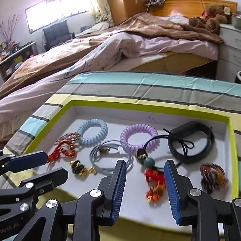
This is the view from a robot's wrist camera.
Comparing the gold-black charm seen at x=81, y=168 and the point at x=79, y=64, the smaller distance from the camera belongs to the gold-black charm seen at x=81, y=168.
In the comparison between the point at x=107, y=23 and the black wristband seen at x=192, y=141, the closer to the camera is the black wristband seen at x=192, y=141.
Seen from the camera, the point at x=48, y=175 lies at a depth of 0.127 m.
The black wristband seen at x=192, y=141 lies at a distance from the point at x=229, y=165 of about 0.063 m.
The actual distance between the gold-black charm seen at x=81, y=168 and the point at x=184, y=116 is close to 0.158 m.
